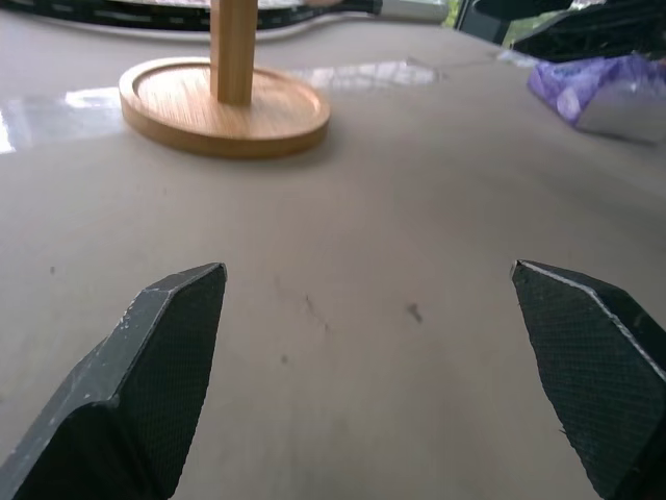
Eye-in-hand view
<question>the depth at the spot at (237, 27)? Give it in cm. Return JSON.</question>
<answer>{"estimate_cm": 23.8}</answer>
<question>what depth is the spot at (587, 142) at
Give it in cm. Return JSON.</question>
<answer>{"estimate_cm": 37.3}</answer>
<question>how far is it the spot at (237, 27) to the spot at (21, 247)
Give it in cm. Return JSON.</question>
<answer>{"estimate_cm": 16.8}</answer>
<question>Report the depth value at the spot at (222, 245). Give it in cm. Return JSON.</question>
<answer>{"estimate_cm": 17.0}</answer>
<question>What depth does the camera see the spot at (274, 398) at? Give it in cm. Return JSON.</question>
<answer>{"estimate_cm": 12.3}</answer>
